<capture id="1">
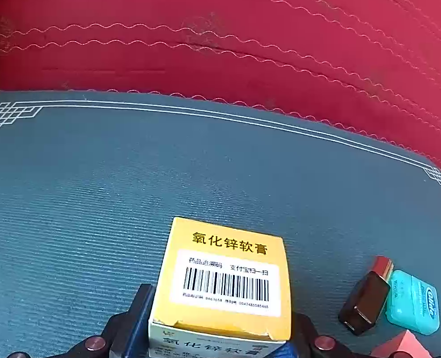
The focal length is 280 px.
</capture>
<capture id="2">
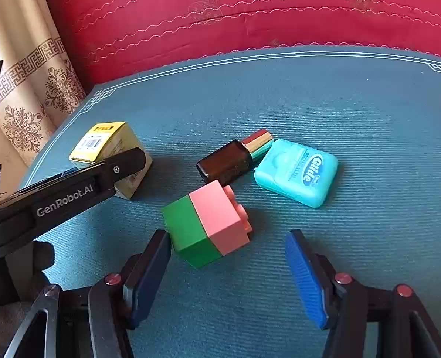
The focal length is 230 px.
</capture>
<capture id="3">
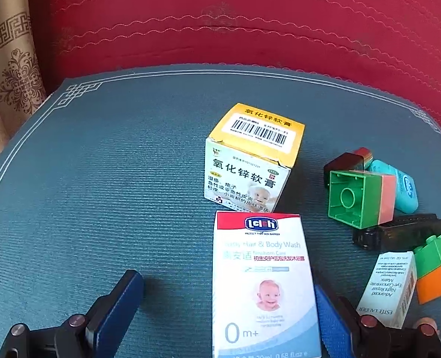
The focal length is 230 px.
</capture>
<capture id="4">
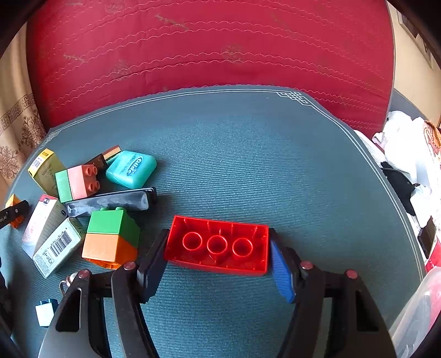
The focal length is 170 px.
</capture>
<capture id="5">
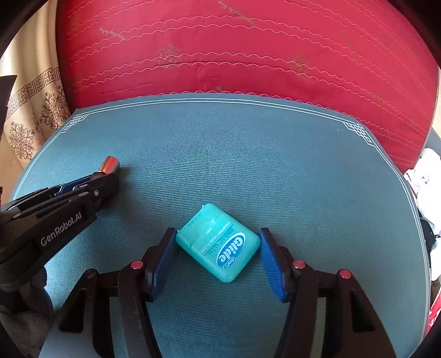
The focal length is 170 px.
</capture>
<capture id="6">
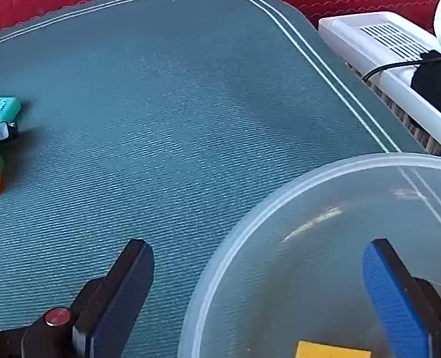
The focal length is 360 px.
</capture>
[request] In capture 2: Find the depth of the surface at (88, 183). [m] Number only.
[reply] 0.102
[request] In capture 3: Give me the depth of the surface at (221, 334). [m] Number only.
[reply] 0.074
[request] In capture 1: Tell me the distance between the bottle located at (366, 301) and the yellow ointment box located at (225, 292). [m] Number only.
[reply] 0.101
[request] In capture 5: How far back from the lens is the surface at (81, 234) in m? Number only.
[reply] 0.122
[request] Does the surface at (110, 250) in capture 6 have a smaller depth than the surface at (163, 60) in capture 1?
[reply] Yes.
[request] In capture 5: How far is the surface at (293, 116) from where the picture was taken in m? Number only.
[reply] 0.256
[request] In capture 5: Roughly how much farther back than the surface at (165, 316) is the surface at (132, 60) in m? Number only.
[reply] 0.196
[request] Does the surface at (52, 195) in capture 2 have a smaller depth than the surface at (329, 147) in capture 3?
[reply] Yes.
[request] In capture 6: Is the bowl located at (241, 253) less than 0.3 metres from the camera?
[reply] Yes.
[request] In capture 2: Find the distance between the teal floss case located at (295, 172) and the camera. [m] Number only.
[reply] 0.136
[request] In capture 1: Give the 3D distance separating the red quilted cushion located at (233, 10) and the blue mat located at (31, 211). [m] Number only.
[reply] 0.351
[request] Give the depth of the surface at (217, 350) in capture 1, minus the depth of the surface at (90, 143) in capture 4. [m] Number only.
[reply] -0.145
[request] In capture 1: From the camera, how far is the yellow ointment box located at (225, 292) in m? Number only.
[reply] 0.080
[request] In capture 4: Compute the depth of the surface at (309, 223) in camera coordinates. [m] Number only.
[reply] 0.128
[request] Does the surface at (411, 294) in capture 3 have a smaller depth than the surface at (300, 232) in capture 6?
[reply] Yes.
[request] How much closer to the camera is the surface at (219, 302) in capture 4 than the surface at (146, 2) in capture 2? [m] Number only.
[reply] 0.252
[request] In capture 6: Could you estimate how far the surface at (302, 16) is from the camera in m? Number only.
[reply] 0.384
